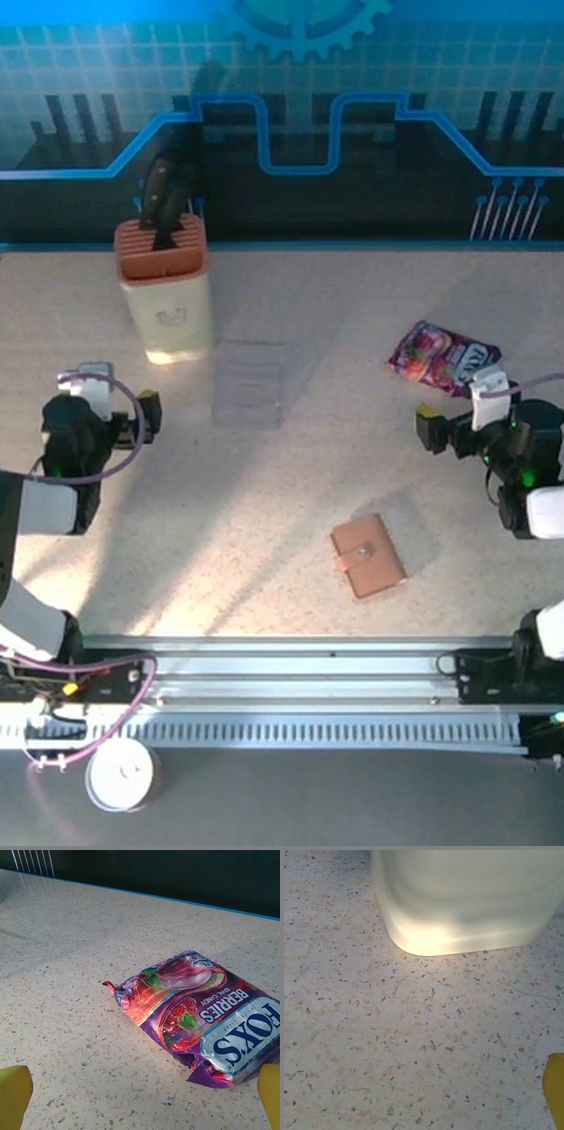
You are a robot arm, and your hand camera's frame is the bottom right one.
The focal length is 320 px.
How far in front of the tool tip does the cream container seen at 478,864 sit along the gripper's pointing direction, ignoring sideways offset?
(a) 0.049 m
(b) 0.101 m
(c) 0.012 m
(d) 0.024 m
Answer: b
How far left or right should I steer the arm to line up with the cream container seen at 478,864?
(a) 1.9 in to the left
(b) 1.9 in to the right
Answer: b
